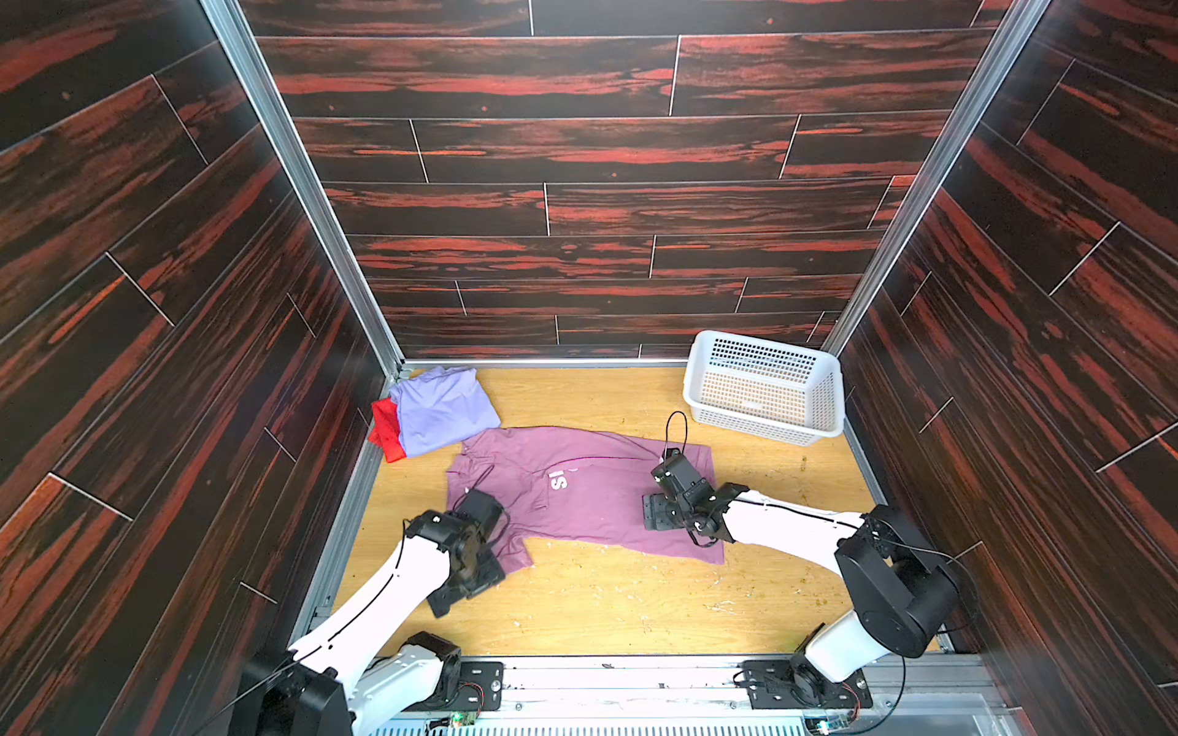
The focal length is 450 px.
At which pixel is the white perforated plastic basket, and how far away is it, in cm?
(775, 391), 115.9 cm
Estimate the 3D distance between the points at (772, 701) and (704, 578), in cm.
21.7
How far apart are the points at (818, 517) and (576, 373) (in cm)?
78.6
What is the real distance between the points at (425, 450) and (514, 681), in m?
0.51
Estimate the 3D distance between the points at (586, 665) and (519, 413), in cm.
57.8
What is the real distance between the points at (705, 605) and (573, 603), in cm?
24.6
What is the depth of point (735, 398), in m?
1.14
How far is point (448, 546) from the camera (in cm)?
56.4
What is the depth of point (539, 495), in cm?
97.2
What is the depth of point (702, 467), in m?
1.02
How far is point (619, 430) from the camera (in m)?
1.10
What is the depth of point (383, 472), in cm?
102.7
